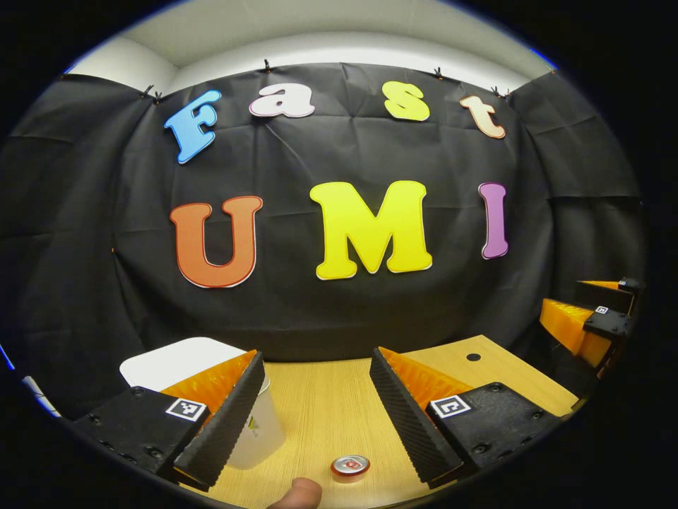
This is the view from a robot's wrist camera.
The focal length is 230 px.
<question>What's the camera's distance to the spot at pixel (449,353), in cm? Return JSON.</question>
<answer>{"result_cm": 64.1}</answer>
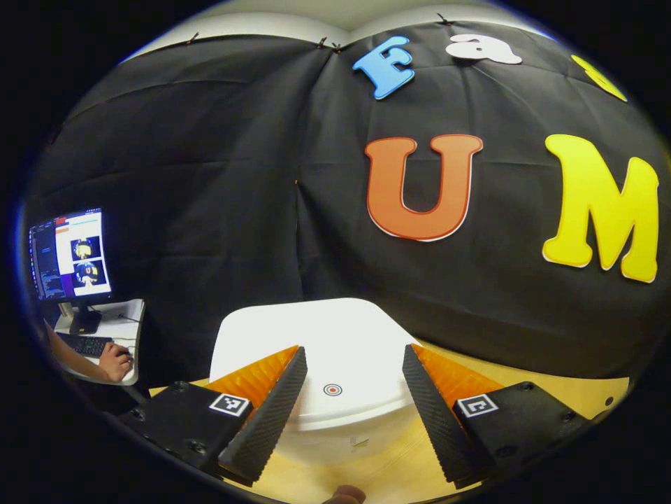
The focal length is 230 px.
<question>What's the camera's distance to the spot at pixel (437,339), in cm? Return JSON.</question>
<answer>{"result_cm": 47.6}</answer>
